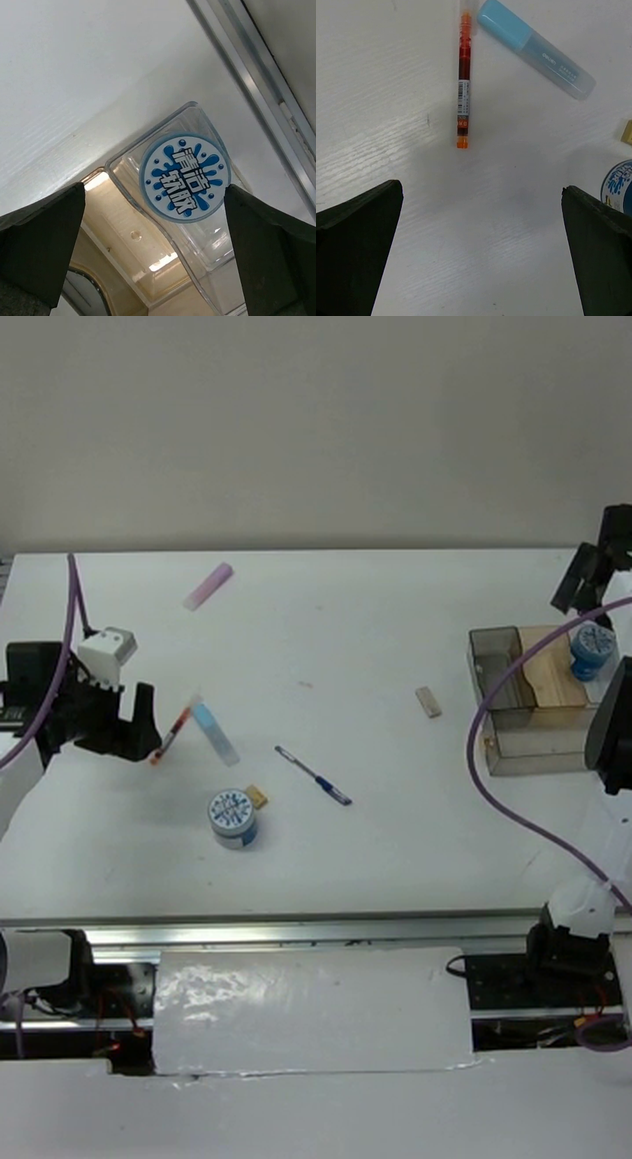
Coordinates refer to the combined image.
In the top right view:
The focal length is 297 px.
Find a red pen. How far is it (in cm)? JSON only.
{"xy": [464, 72], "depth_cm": 24.7}
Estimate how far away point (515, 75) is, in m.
0.26
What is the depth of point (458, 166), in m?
0.26
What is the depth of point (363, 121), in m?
0.24
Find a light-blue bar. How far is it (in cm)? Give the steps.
Pixel: (535, 46)
Endpoints: (481, 7), (590, 93)
Apparent span = √((590 - 481)² + (93 - 7)²) = 139 px
True span ≈ 12.1 cm
Distance from the camera = focal length · true span / apparent span = 297 · 12.1 / 139 = 25.9 cm
